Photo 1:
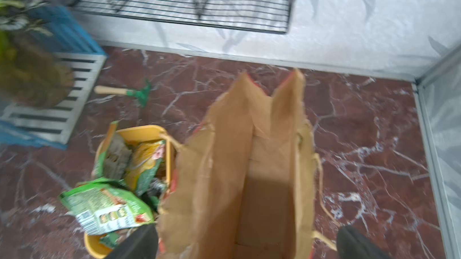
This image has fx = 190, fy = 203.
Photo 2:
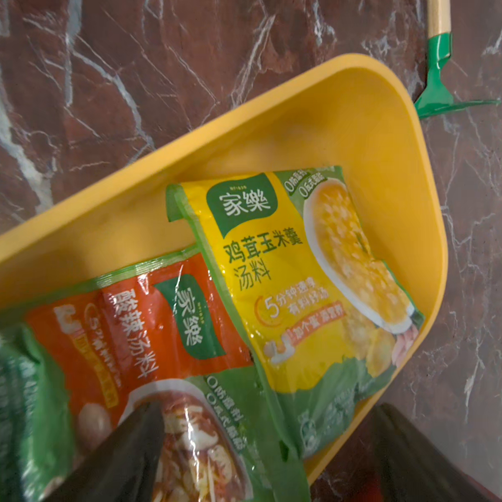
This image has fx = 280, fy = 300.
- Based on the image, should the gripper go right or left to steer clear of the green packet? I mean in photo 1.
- right
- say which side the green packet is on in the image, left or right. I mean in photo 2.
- right
